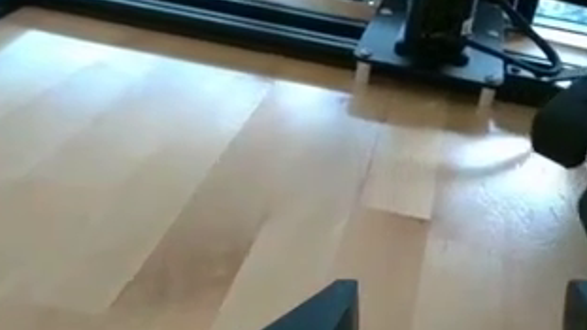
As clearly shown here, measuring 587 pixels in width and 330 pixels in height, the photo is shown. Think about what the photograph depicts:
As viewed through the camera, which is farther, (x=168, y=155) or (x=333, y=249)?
(x=168, y=155)

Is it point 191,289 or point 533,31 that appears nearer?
point 191,289

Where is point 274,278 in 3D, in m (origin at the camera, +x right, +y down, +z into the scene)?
(-0.009, 0.060, 0.325)

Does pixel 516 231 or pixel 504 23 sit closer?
pixel 516 231

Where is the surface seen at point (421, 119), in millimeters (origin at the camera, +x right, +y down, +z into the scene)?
(103, -36, 481)

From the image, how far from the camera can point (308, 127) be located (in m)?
0.457

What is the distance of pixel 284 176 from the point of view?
404mm

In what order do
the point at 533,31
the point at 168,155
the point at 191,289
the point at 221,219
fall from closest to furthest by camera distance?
the point at 191,289 → the point at 221,219 → the point at 168,155 → the point at 533,31

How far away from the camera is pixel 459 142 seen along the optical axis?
0.454m

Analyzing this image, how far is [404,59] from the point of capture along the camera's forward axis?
0.515 metres

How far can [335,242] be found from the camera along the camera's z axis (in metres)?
0.351

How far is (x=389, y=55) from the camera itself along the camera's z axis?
519 millimetres

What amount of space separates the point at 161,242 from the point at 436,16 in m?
0.299

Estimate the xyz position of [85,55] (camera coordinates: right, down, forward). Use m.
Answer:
(-0.161, -0.086, 0.530)

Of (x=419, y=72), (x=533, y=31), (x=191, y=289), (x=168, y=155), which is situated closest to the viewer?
(x=191, y=289)

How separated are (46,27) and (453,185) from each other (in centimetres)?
37.7

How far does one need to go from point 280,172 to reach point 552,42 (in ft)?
1.146

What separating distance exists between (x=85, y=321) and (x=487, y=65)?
1.244 feet

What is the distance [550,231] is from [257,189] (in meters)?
0.188

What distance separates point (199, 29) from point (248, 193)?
0.238m

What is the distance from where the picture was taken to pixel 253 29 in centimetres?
56.0

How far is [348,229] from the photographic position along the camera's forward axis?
362mm

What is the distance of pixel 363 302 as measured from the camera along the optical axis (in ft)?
1.025
